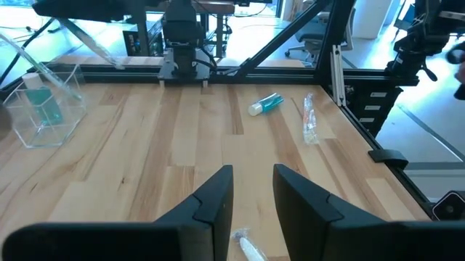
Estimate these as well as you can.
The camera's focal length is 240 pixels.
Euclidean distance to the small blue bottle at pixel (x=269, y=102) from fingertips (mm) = 410
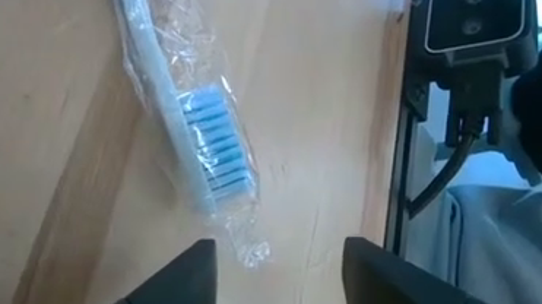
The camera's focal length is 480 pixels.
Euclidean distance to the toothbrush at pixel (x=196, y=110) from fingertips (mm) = 40
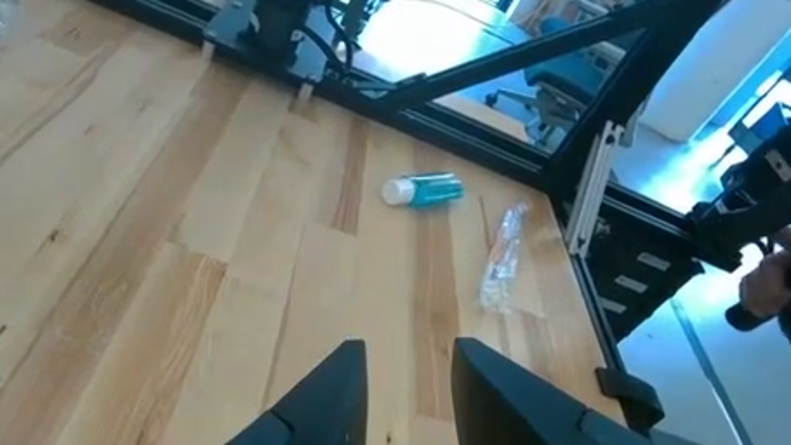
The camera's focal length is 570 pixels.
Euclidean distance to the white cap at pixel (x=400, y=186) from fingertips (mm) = 409
